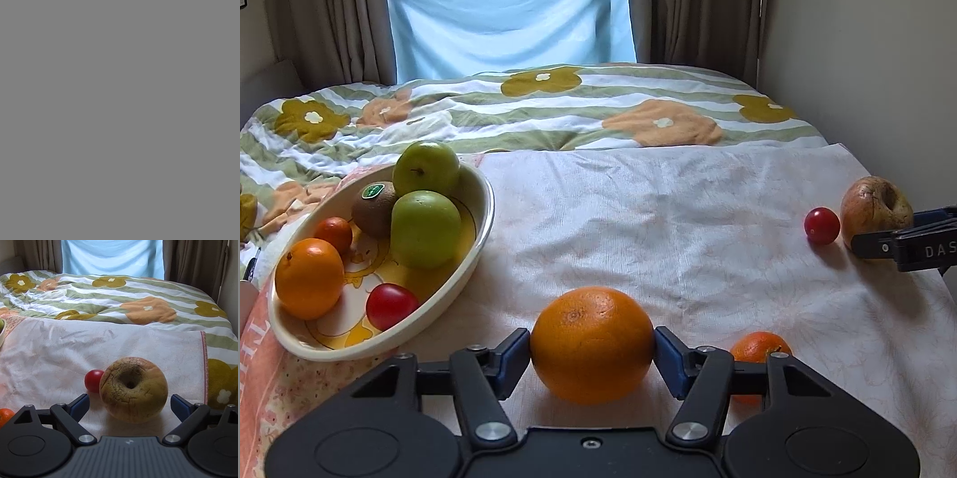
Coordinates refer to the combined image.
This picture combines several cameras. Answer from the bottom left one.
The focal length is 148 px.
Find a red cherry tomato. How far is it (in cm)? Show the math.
Location: (92, 380)
Endpoints: (90, 392), (95, 369)
Size in pixels = sqrt((95 - 90)^2 + (392 - 369)^2) = 24 px
True size: about 3.1 cm
Depth = focal length * true size / size in pixels = 148 * 3.1 / 24 = 19.1 cm
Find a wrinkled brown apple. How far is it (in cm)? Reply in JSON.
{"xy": [133, 390], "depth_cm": 13.5}
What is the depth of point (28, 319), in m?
0.32
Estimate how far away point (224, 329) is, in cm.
54.2
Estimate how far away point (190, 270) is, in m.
1.02
